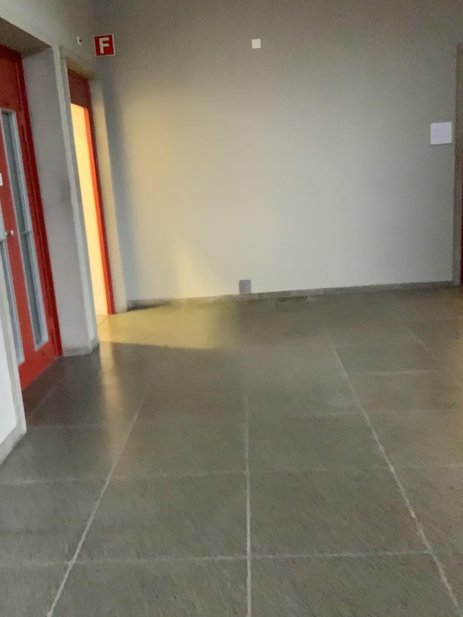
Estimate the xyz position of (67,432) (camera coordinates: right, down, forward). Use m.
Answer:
(-0.96, 0.72, 3.65)

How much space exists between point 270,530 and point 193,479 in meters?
0.56

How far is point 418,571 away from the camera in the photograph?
2.28 m

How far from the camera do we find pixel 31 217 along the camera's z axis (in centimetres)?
469

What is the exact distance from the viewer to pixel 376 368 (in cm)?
444

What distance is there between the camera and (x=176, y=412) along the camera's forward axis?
153 inches

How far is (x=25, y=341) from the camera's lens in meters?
4.45

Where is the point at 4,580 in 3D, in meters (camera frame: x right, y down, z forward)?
(-0.85, 1.02, 2.35)

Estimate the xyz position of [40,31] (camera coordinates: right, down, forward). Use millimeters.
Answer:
(-1364, -1978, 4475)

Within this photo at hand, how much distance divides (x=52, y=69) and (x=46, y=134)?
52 cm

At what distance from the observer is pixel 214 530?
2603mm

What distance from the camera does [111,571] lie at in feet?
7.77

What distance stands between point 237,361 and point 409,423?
1.59 metres

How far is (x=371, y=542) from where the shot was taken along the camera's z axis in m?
2.47

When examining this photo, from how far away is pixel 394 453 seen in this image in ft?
10.4

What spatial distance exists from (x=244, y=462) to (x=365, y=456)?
0.60 m
